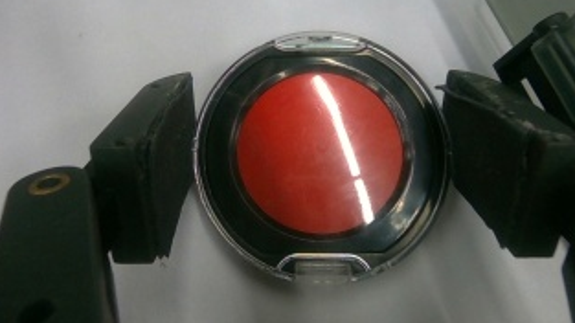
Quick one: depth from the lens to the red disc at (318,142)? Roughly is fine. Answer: 9 centimeters
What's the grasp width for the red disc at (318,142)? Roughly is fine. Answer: 4 centimeters
